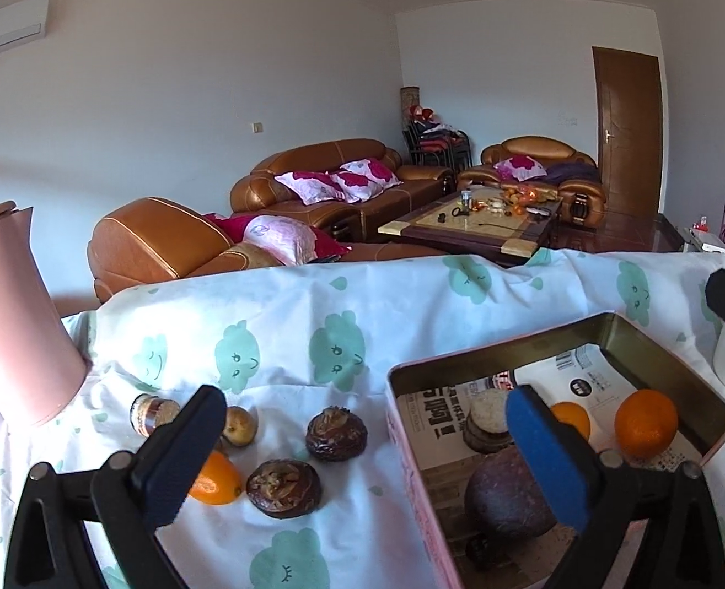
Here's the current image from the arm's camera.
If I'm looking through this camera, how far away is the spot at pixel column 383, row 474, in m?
0.180

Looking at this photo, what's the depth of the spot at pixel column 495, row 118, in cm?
359.5

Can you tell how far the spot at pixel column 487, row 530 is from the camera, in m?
0.117

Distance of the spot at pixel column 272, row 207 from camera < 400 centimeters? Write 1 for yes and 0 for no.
1

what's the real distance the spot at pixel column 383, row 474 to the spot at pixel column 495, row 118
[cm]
444.8

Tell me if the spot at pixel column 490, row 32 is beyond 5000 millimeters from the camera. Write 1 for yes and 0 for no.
0

